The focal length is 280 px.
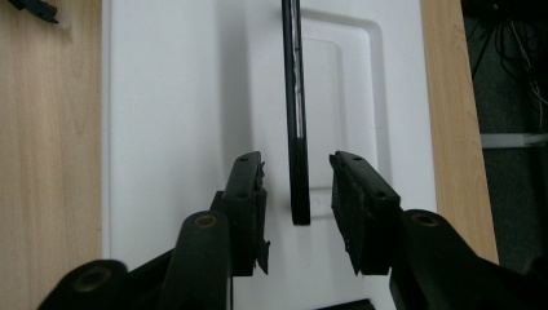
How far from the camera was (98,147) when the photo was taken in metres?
0.238

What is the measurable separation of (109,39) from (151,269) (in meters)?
0.103

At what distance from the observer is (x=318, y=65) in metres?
0.151

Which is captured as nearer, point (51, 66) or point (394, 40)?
point (394, 40)

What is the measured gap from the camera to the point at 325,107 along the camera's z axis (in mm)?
150

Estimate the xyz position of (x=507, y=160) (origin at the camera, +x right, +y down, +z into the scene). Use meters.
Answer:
(1.067, 0.023, 1.266)

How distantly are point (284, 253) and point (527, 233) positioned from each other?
1668mm

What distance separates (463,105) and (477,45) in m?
1.190

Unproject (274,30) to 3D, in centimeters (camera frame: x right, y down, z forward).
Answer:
(0.1, -6.4, 14.4)

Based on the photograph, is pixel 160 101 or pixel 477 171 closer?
pixel 160 101

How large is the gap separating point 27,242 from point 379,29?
29.5 cm

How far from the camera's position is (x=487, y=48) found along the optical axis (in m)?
1.279

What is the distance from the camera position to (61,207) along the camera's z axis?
22.6cm

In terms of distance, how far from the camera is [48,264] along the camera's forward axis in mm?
220

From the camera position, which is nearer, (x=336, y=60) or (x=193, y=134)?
(x=193, y=134)

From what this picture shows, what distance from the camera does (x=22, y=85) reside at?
224 millimetres

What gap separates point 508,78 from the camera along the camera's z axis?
4.315ft
